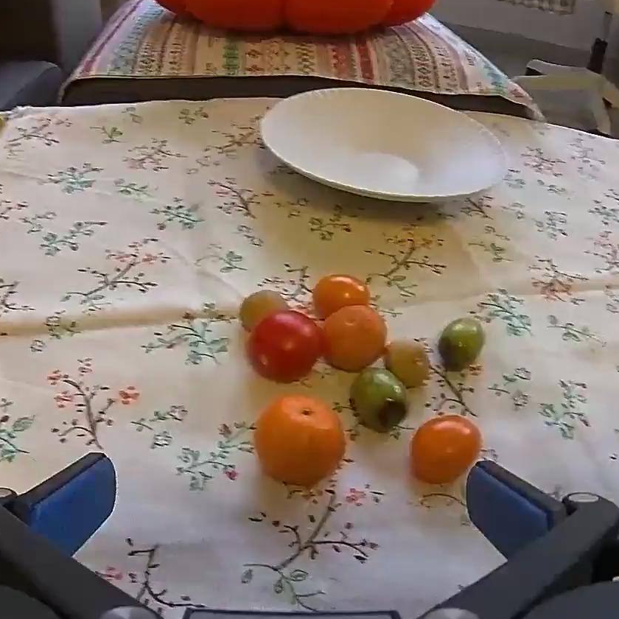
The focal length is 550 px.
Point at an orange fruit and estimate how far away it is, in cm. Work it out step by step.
Pixel: (301, 441)
Edges: (254, 432), (345, 447)
Apparent size = √((345 − 254)² + (447 − 432)²) = 92 px
Real size ≈ 4.2 cm
Distance = focal length × real size / apparent size = 550 × 4.2 / 92 = 25.1 cm
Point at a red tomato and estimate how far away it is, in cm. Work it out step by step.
Pixel: (284, 345)
Edges: (264, 376), (303, 315)
Apparent size = √((303 − 264)² + (376 − 315)²) = 72 px
Real size ≈ 3.9 cm
Distance = focal length × real size / apparent size = 550 × 3.9 / 72 = 29.8 cm
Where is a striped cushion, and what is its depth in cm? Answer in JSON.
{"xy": [145, 46], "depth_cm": 55.1}
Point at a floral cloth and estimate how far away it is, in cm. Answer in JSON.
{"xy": [116, 238], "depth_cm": 38.6}
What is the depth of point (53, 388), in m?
0.286
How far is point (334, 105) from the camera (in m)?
0.496
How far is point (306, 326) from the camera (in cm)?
29.8
